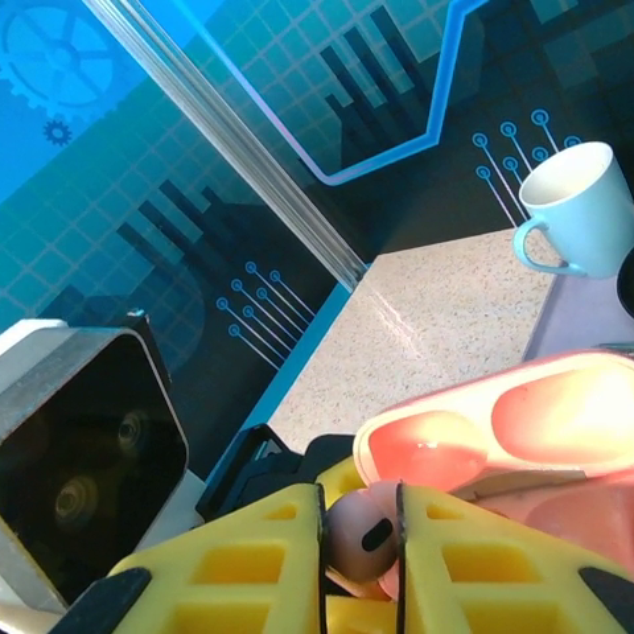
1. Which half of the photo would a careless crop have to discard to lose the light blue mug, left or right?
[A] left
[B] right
[B] right
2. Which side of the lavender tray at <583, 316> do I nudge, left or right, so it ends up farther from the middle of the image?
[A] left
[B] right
[A] left
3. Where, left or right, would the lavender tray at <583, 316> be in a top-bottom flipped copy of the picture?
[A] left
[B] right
[B] right
